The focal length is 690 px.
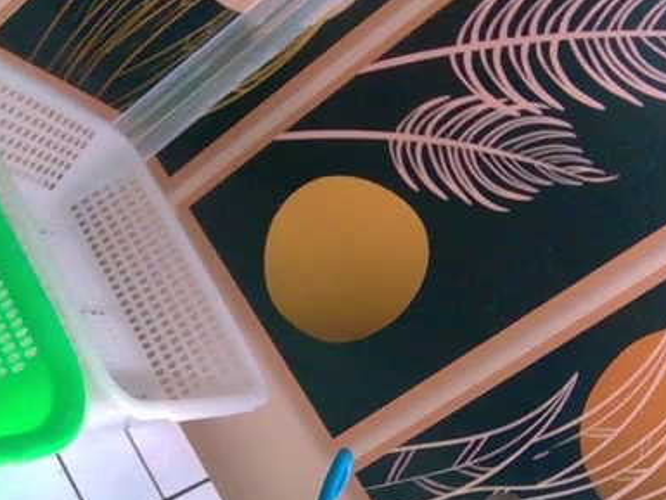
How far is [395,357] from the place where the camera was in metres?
0.707

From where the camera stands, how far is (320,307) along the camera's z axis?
0.733 m

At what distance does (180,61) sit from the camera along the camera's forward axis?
0.756 m

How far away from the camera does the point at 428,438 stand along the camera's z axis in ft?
2.262

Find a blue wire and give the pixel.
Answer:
(334, 495)

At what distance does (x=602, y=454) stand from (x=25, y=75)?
0.641m

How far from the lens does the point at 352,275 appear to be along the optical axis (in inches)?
28.68

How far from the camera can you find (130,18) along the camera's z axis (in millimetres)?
654

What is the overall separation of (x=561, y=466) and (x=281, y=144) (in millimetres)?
440

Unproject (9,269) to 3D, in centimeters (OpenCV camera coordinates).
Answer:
(-20.9, 1.2, 43.1)

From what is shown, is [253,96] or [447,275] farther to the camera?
[253,96]

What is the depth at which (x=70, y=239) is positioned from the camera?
28.05 inches

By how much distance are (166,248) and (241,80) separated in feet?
0.692

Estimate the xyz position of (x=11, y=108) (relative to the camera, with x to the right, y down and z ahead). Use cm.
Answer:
(-28.9, -12.7, 60.8)

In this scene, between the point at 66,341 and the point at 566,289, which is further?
the point at 566,289

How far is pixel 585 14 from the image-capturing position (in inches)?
27.27

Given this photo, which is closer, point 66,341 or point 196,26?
point 66,341

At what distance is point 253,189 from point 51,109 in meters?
0.226
